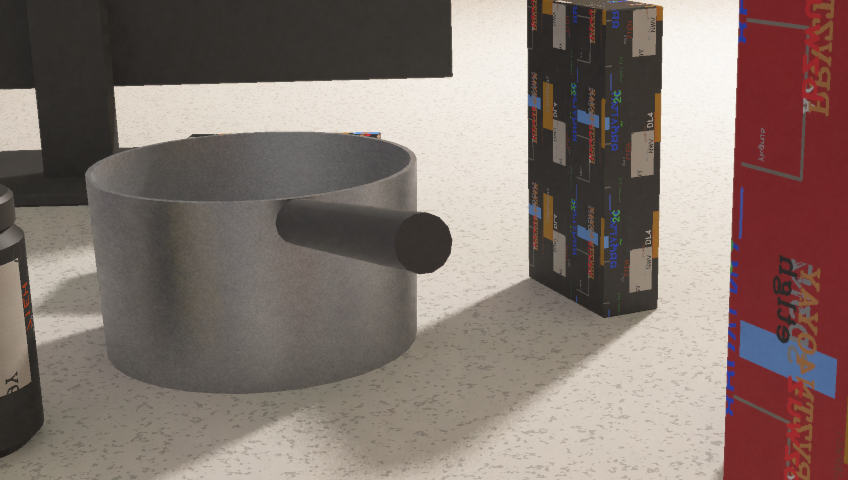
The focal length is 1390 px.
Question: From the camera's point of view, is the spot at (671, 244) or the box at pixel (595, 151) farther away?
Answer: The spot at (671, 244) is the farther one.

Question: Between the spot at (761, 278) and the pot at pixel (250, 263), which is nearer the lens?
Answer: I'd say the spot at (761, 278).

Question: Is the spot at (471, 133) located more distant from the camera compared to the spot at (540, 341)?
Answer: Yes.

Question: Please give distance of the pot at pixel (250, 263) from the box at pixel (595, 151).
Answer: Around 20.5 cm.

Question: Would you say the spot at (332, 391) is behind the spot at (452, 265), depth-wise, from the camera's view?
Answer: No.

